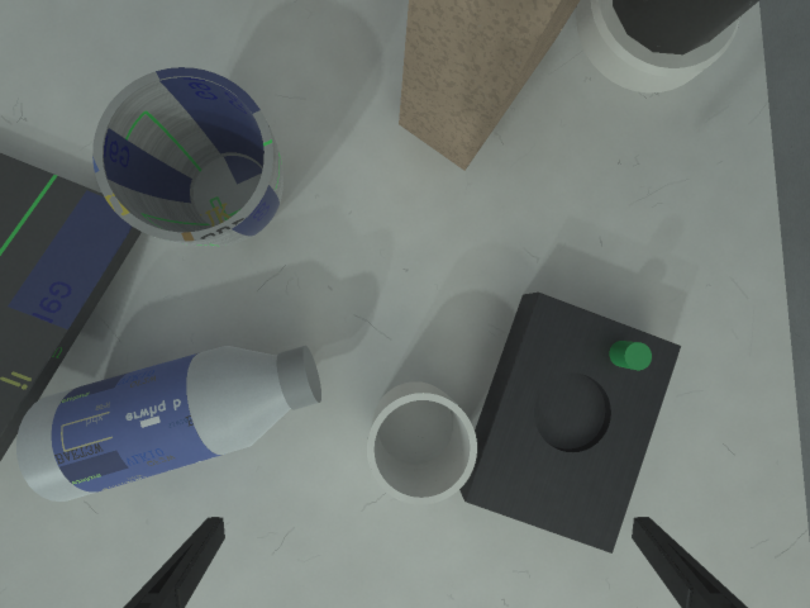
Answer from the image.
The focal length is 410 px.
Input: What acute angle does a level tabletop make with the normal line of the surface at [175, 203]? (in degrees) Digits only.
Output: 18
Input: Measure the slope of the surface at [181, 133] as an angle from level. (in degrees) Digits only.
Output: 76
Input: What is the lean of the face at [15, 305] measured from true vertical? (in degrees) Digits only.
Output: 77
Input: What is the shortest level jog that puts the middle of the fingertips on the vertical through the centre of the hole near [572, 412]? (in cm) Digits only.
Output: 9
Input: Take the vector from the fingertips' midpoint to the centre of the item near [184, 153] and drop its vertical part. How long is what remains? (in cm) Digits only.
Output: 16
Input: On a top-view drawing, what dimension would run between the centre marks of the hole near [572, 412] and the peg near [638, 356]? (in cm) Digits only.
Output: 4
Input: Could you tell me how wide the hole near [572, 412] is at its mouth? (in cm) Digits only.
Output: 4
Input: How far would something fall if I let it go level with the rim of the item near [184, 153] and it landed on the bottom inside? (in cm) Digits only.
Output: 6
